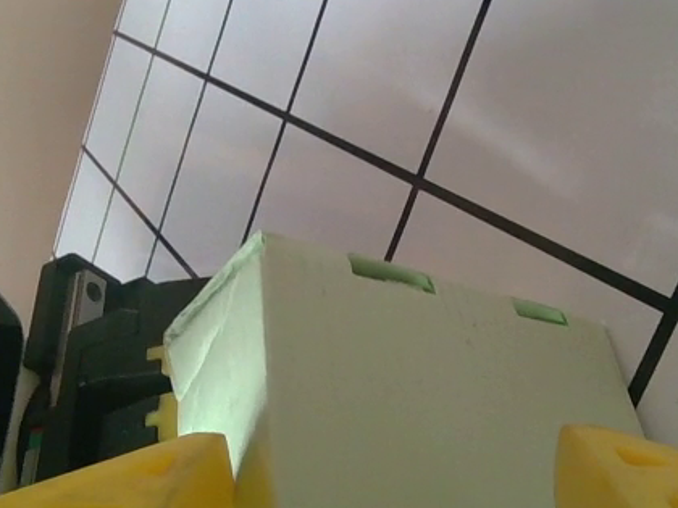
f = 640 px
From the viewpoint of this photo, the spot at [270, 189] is 0.304 m away.
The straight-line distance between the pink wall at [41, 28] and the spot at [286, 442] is 0.578 m.
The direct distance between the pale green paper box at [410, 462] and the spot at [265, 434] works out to 0.025 m.
